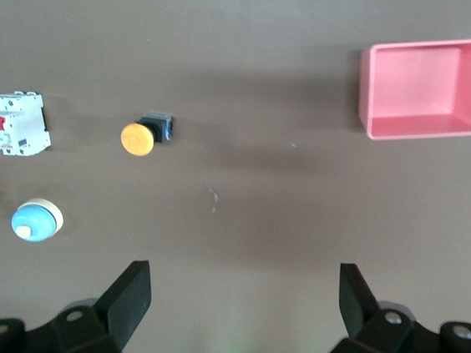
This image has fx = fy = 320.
Tell me the width of the yellow button near (136, 136) in the real world. [metres] A rough figure will do. From the image, the width of the yellow button near (136, 136) is estimated at 0.04 m.
what depth is the yellow button near (136, 136) at
[metres] A rough figure will do. The yellow button near (136, 136) appears at a camera distance of 0.38 m.
